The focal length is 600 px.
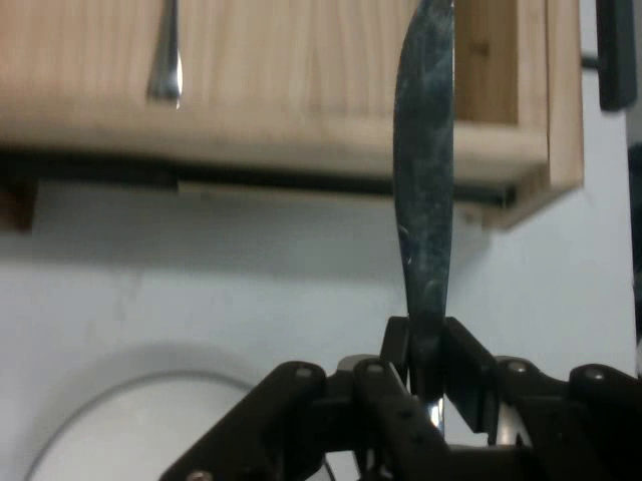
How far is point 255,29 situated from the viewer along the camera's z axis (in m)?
0.400

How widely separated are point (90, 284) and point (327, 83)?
19.3cm

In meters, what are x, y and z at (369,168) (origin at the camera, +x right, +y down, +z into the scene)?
(0.026, -0.039, 0.328)

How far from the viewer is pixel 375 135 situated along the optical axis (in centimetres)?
30.7

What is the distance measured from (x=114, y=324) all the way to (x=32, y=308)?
4.9 centimetres

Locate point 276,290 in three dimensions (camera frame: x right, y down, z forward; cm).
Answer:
(-2.8, 3.1, 37.0)

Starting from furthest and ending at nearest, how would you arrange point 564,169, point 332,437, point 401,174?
point 564,169
point 401,174
point 332,437

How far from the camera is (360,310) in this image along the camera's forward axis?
0.369 meters

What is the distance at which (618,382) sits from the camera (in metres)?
0.134

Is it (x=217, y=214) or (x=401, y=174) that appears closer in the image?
(x=401, y=174)

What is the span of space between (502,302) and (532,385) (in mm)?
255

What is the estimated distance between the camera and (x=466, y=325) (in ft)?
1.213

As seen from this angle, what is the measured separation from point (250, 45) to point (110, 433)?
0.251 meters

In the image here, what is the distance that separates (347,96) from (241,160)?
102 mm

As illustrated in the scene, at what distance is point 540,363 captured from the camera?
1.205 ft

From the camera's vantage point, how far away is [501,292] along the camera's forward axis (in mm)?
376

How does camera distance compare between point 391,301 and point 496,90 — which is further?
point 391,301

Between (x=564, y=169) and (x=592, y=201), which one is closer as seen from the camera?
(x=564, y=169)

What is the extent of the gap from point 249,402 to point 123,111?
0.702 ft

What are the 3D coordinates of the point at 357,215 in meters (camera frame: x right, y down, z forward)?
(0.023, -0.015, 0.381)

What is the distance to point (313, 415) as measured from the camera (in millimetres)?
132

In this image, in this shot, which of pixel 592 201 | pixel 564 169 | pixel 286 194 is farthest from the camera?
pixel 592 201

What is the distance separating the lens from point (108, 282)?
0.366 metres
